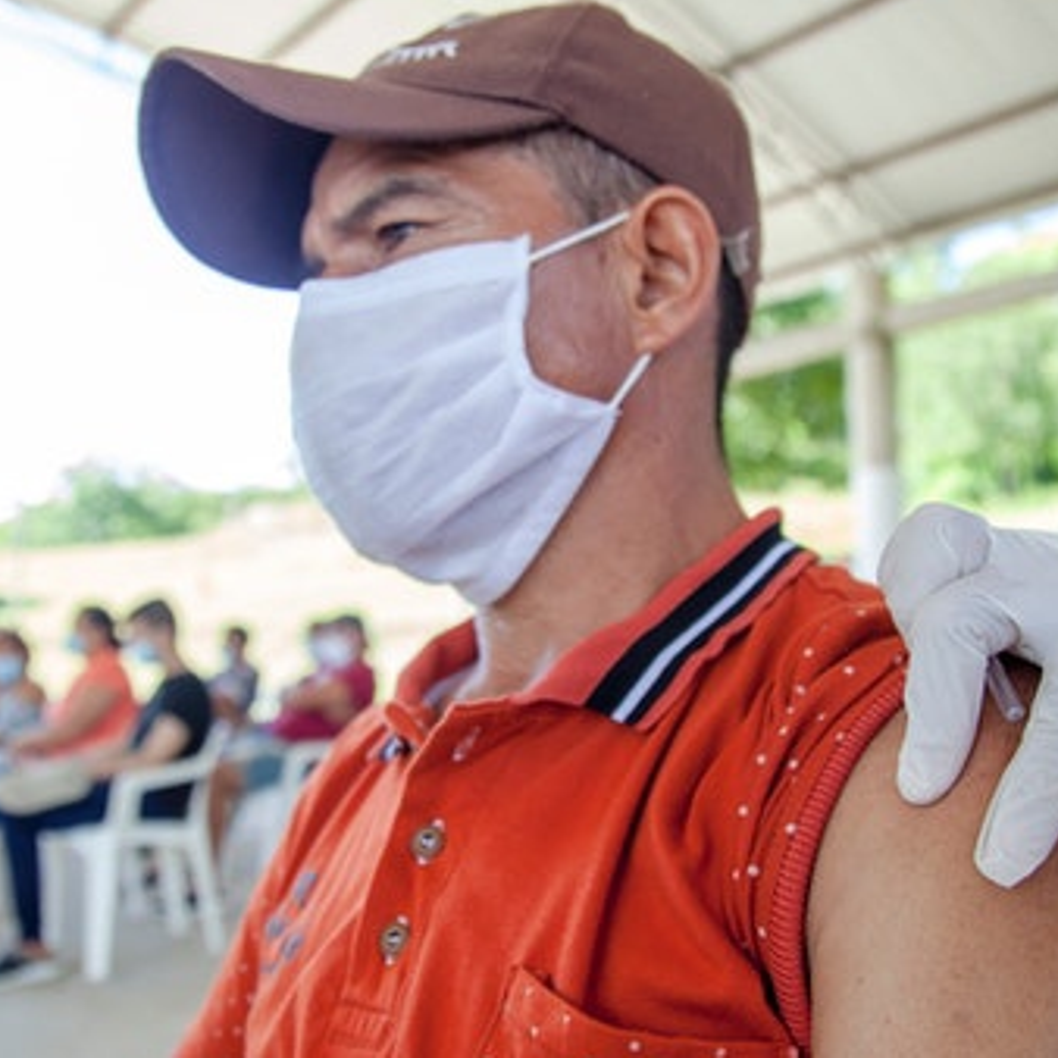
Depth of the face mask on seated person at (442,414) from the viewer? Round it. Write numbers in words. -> twenty-three inches
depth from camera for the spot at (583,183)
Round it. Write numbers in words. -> twenty-three inches
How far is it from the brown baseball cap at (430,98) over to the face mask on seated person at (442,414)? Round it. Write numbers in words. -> five inches
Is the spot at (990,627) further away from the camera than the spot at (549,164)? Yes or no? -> no
